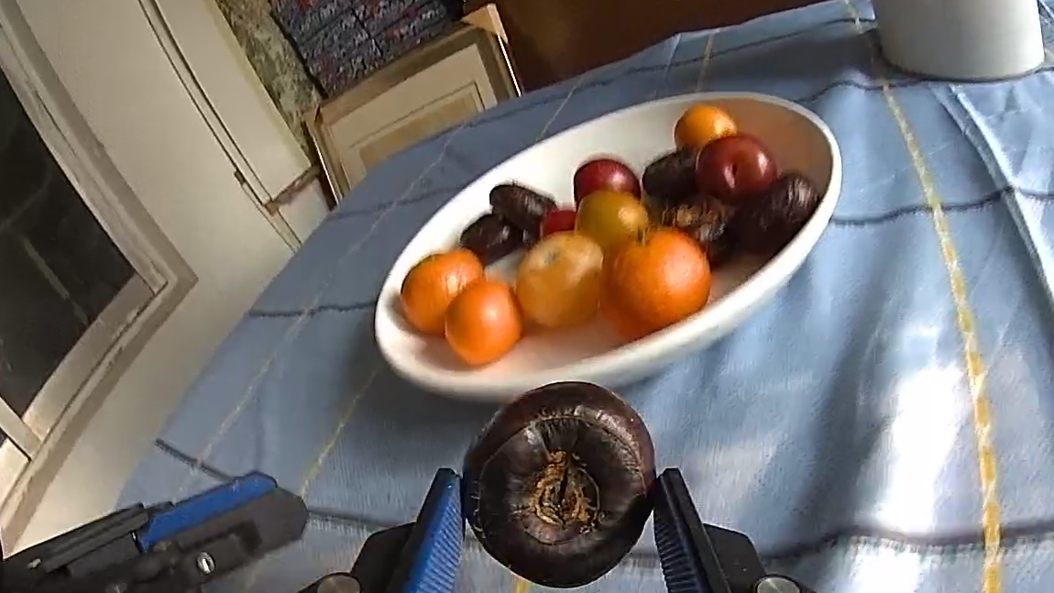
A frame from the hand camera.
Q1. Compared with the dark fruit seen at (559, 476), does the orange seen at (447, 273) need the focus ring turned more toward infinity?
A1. yes

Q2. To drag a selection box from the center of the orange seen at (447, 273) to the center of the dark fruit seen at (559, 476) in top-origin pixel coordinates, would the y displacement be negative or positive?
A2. positive

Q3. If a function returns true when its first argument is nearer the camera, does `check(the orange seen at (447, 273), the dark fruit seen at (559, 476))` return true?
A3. no

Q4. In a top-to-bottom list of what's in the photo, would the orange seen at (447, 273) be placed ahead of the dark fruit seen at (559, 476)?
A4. yes

